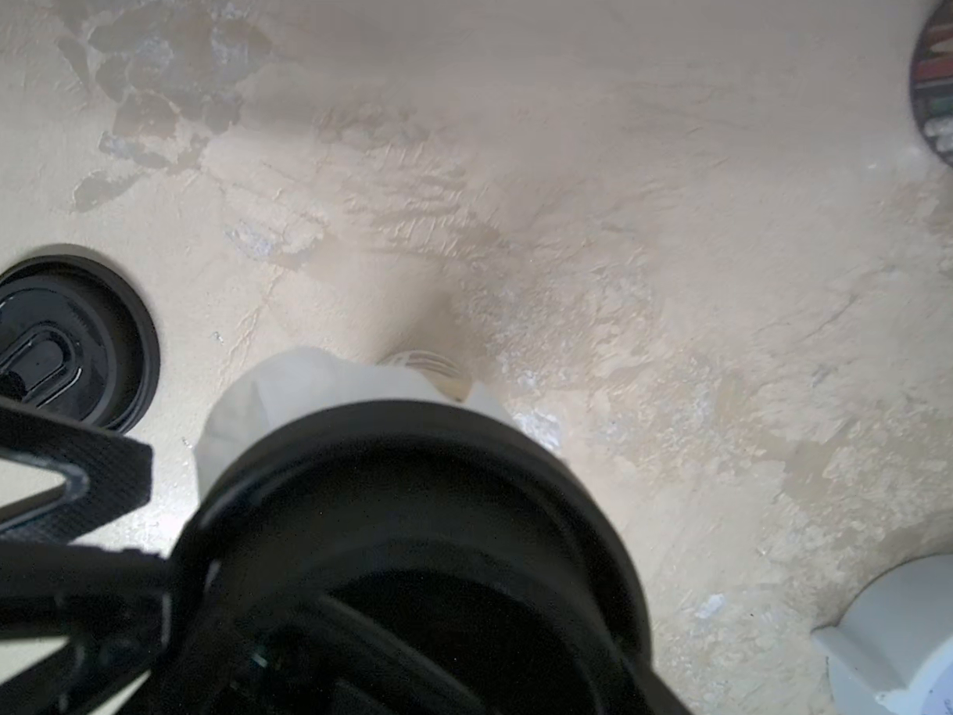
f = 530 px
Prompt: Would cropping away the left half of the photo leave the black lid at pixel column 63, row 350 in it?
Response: no

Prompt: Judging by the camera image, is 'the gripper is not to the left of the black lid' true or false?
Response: true

